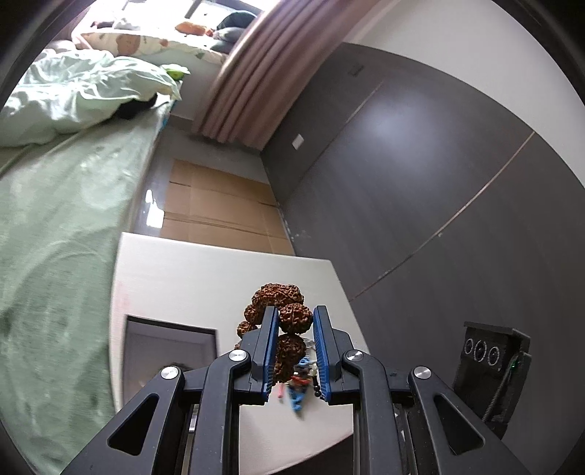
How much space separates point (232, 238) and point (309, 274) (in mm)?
647

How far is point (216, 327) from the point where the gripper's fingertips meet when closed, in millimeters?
193

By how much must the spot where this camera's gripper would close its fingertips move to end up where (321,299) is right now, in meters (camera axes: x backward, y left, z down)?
(-0.300, -0.054, 0.053)

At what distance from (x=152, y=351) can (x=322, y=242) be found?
915 millimetres

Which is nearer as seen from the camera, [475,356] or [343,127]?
[475,356]

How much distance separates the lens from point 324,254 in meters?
1.02

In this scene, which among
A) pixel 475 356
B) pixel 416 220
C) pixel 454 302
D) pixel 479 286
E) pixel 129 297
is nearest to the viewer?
pixel 475 356

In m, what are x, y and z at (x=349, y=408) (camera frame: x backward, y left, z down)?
(-0.298, -0.091, 0.253)

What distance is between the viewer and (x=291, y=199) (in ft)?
4.20

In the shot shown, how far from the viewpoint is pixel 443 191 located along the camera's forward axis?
605 mm

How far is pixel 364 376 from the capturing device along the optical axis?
0.213 ft

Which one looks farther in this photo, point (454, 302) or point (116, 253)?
point (454, 302)

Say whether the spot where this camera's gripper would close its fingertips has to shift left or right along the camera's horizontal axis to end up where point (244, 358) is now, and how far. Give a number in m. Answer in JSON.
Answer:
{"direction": "left", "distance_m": 0.018}

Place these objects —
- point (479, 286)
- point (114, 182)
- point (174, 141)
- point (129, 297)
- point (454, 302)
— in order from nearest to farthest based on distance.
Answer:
point (129, 297), point (114, 182), point (479, 286), point (454, 302), point (174, 141)

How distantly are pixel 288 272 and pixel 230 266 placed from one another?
11.8 centimetres

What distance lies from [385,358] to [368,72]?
1363 millimetres

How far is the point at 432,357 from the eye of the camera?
1.861 ft

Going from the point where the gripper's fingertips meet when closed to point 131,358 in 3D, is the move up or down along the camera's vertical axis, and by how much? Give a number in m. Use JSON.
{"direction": "down", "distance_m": 0.067}

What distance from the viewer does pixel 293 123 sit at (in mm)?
1360

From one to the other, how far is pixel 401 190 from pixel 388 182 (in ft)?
0.23

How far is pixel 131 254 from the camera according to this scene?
0.26 m

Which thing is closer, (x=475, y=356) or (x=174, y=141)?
(x=475, y=356)

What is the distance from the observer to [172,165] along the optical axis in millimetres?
1065

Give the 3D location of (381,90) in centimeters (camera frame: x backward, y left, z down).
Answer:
(-80.6, -41.9, -78.0)

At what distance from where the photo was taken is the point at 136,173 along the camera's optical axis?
37.4 centimetres

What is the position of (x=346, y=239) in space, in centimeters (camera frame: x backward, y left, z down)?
(-92.4, -22.0, -6.0)

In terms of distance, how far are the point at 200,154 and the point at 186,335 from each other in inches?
54.47
